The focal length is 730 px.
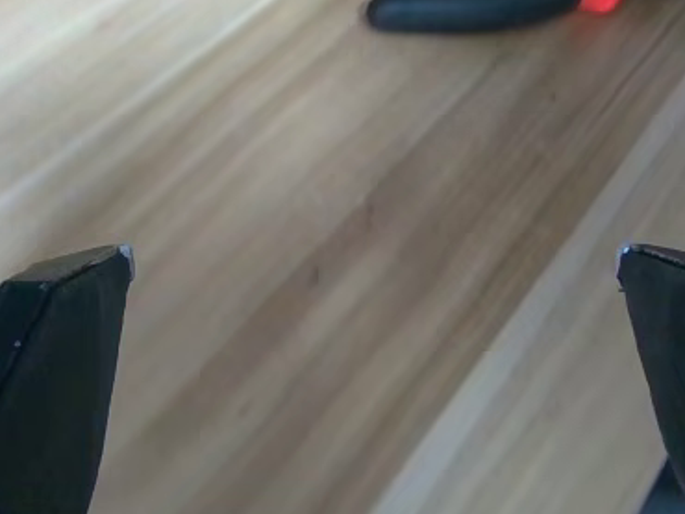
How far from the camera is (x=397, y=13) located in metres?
0.26

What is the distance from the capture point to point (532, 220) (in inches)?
9.43

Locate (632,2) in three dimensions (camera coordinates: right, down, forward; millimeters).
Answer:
(116, -102, 290)

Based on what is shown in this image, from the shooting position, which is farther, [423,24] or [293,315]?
[423,24]

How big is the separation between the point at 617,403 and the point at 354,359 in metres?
0.08

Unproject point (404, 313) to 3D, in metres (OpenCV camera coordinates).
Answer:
(0.018, 0.017, 0.220)

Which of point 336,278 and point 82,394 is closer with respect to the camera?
point 82,394

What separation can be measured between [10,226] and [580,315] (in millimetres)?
173

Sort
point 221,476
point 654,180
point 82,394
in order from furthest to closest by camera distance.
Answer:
point 654,180 → point 221,476 → point 82,394

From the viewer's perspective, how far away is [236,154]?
234mm

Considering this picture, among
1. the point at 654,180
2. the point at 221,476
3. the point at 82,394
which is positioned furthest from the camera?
the point at 654,180

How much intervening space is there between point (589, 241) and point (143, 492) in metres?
0.15

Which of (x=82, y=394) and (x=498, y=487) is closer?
(x=82, y=394)

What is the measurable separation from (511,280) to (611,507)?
6.9 cm

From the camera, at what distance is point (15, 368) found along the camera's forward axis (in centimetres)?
6.7

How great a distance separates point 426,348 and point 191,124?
4.08 inches

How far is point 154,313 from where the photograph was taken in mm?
207

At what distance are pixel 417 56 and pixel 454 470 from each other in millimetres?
144

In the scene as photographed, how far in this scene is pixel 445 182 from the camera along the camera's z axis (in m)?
0.24

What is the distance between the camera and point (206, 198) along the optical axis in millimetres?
225

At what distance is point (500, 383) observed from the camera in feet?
0.70

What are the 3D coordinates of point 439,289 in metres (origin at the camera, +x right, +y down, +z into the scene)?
(0.029, 0.010, 0.225)

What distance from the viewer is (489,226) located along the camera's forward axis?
0.24 m
